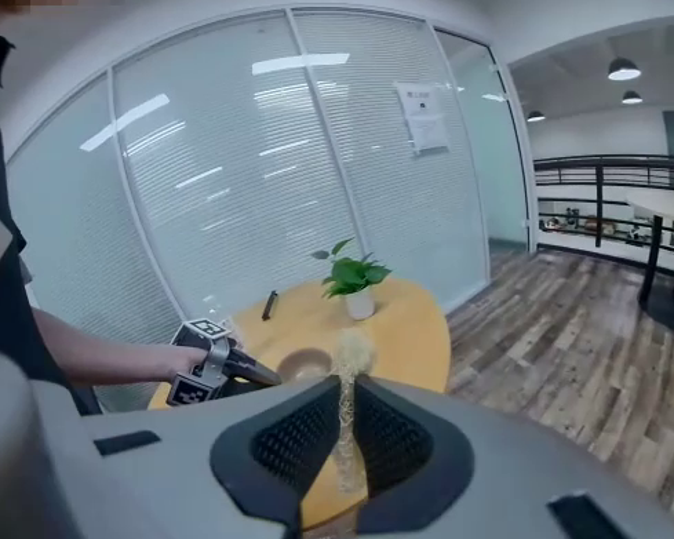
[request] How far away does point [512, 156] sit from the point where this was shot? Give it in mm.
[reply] 1577 millimetres.
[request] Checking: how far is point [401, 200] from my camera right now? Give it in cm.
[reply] Close to 126.2 centimetres.
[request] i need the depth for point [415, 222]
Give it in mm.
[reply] Estimated at 1323 millimetres.
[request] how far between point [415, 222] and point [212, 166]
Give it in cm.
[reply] That's roughly 124.2 centimetres.
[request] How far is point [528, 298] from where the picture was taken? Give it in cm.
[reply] I'd estimate 129.3 centimetres.
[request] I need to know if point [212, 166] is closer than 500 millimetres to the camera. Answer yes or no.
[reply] No
